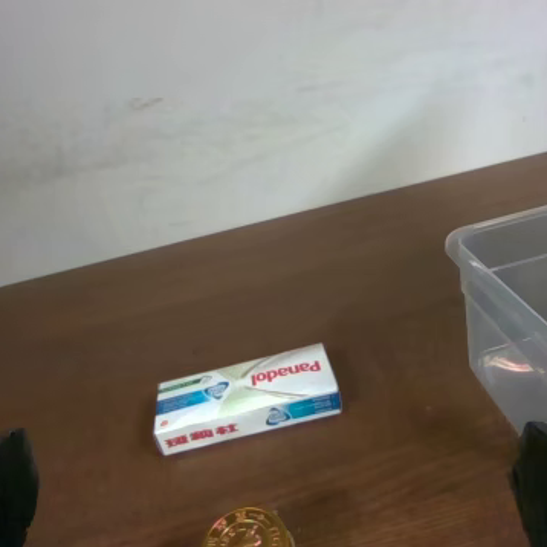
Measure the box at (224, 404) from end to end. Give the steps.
Real span ≈ 12.2 cm
Opposite edges: (154, 422), (334, 377)
Span in pixels = √((334 − 154)² + (422 − 377)²) = 186 px
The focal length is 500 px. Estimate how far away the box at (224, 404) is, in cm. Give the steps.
Depth = focal length × real span ÷ span in pixels = 500 × 12.2 ÷ 186 = 32.8 cm
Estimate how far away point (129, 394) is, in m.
0.395
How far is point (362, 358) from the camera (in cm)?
37.5
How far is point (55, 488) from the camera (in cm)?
32.7
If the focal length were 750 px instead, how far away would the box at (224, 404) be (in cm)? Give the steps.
Depth = focal length × real span ÷ span in pixels = 750 × 12.2 ÷ 186 = 49.2 cm
